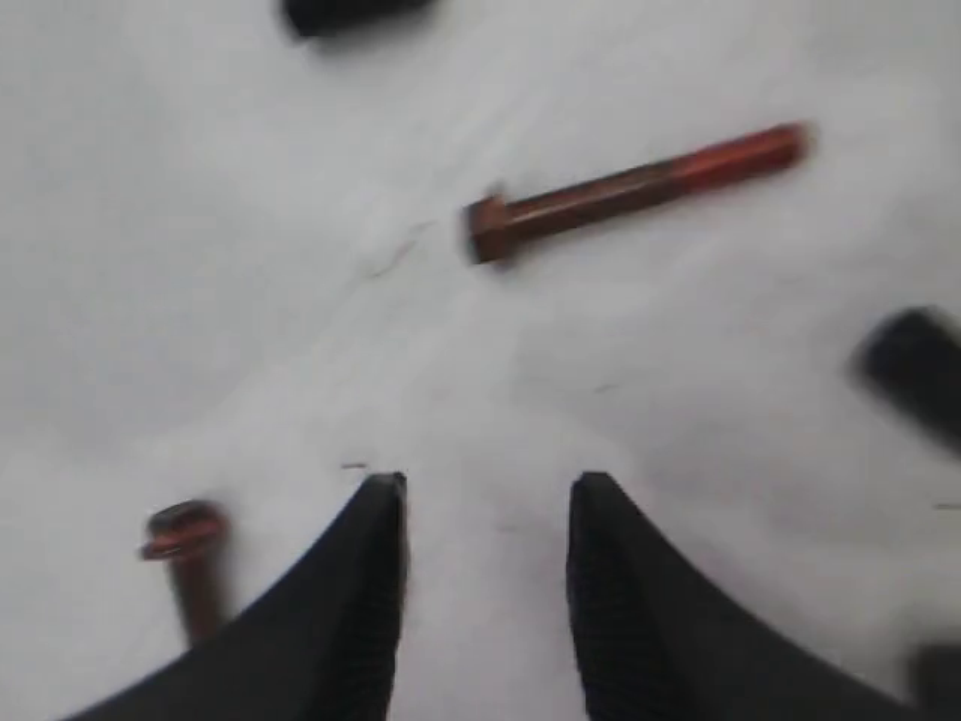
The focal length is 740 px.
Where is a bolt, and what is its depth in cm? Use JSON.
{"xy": [631, 187], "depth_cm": 18.2}
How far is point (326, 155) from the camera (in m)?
0.206
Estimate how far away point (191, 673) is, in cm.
6.0
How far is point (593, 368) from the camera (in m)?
0.198
